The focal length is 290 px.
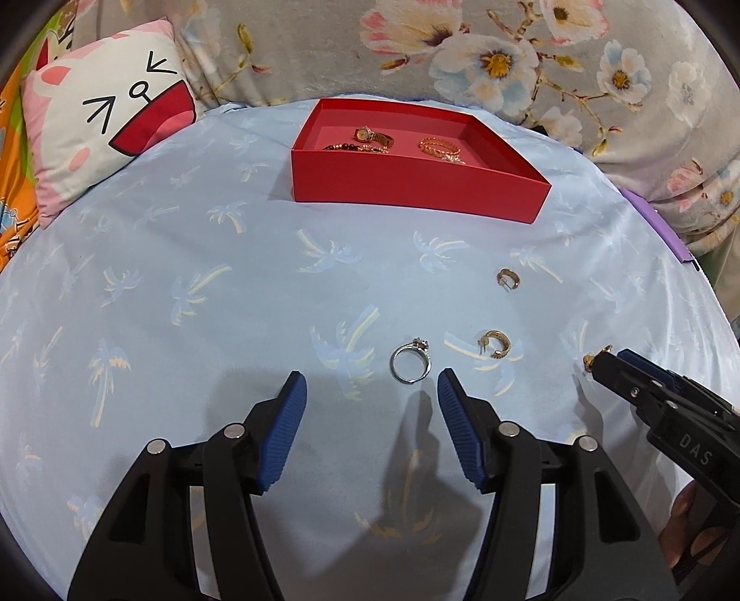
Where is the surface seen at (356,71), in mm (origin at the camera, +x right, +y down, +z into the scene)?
(-26, -435, 411)

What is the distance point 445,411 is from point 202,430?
0.110m

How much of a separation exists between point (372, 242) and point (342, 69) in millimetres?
449

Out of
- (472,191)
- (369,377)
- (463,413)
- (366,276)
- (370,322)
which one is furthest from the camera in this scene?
(472,191)

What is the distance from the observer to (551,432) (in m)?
0.118

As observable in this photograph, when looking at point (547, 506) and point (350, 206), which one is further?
point (350, 206)

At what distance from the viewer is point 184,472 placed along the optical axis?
0.058m

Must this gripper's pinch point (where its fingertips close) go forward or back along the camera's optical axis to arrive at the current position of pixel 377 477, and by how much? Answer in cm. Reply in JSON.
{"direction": "back", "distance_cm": 2.6}

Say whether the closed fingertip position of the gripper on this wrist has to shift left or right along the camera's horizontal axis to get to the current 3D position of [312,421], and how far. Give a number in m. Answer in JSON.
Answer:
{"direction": "left", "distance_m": 0.026}

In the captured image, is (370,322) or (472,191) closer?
(370,322)

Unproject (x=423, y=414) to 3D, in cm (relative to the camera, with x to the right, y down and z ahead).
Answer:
(2.5, 5.4, 12.5)

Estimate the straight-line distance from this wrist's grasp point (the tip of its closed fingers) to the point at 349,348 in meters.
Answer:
0.020

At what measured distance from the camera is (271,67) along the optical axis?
0.384 metres

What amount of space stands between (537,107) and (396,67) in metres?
0.313

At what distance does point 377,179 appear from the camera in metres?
0.217

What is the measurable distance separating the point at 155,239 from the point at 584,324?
352mm

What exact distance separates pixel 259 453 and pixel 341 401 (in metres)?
0.061

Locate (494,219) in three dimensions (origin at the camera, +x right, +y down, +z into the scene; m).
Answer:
(0.119, -0.078, 0.247)

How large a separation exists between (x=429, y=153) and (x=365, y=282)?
0.832 feet

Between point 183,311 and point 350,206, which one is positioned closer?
point 183,311

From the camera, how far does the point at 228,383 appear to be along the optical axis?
123 mm

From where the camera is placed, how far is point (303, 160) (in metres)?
0.200

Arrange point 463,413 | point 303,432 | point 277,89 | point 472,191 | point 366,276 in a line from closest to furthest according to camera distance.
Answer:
point 463,413 → point 303,432 → point 366,276 → point 472,191 → point 277,89

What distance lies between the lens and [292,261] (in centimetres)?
18.1

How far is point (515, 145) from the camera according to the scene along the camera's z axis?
0.387 m

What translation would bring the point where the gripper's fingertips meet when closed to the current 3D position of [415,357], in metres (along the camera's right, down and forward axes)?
(0.023, -0.005, 0.014)

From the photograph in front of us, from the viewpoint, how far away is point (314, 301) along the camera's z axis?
0.162 metres
